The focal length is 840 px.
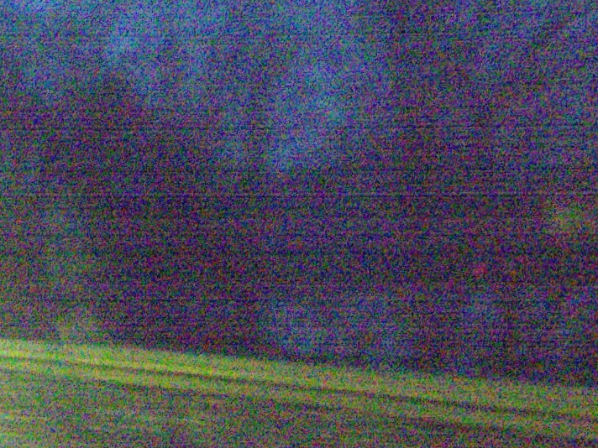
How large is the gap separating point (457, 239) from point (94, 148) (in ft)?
67.6

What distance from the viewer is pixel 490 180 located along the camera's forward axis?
30.7 meters

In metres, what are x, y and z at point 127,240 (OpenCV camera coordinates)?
(-8.88, 0.79, 42.68)

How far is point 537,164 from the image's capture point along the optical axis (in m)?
29.3

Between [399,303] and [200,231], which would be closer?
[399,303]

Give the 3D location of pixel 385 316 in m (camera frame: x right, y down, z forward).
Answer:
(2.73, 3.04, 29.26)

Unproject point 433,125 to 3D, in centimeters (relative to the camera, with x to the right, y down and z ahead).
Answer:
(482, -358, 3356)

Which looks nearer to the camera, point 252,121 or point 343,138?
point 343,138

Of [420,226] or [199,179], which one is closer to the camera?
[420,226]

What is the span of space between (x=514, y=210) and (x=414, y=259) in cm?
1005

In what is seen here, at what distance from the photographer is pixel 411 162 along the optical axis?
33798 mm

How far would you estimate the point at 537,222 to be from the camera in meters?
29.3

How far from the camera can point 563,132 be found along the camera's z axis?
97.5 ft

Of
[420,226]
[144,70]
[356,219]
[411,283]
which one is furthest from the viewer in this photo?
[411,283]

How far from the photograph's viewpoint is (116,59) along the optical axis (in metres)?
2.08

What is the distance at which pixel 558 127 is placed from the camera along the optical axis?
30.2 m

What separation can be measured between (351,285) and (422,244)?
763 cm

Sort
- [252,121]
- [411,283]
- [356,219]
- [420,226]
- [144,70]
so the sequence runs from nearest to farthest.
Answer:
[144,70], [356,219], [420,226], [411,283], [252,121]

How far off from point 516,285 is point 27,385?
67.8 ft

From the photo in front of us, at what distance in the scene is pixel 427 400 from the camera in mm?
29144

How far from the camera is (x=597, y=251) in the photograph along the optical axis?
29.0 meters

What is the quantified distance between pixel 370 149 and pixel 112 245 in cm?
1866

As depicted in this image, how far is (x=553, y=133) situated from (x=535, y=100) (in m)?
1.45
